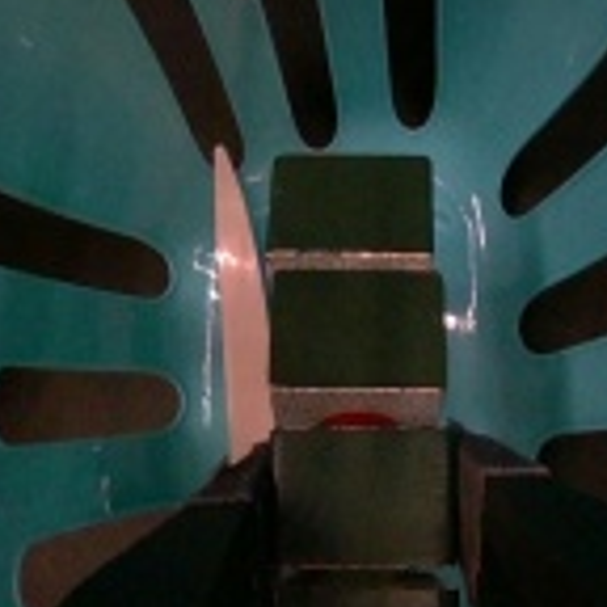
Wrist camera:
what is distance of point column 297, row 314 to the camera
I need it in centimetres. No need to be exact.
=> It's roughly 13 cm from the lens.
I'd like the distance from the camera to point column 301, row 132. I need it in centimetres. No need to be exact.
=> Looks like 21 cm.
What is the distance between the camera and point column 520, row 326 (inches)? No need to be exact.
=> I'd say 8 in.
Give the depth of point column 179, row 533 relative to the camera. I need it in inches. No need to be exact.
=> About 4 in from the camera.
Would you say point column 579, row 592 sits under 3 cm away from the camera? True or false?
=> False
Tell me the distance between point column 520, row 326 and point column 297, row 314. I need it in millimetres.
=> 91 mm or so.
